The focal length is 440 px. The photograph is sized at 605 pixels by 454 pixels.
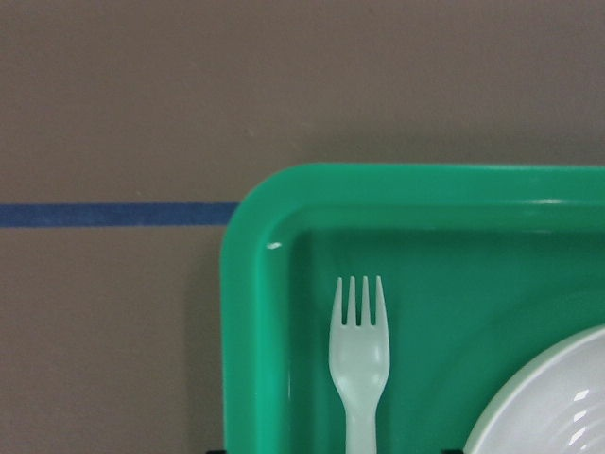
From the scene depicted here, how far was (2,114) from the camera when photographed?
0.756 feet

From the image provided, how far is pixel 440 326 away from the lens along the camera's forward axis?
21.3cm

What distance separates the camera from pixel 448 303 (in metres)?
0.212

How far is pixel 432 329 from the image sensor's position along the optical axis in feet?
0.698

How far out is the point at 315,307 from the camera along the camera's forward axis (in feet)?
0.698

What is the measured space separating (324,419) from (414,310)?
2.75 inches

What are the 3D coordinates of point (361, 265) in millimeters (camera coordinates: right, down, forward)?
(28, 18, 211)

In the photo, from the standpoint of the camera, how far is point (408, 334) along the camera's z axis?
0.213m

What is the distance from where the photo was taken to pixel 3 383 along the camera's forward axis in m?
0.233

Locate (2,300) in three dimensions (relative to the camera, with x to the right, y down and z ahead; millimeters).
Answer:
(-159, 38, 231)

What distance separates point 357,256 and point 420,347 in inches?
2.12

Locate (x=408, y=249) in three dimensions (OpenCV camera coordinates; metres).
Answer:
(0.051, 0.010, 0.211)

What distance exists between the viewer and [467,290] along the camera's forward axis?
8.33 inches

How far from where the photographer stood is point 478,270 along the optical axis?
0.693 ft
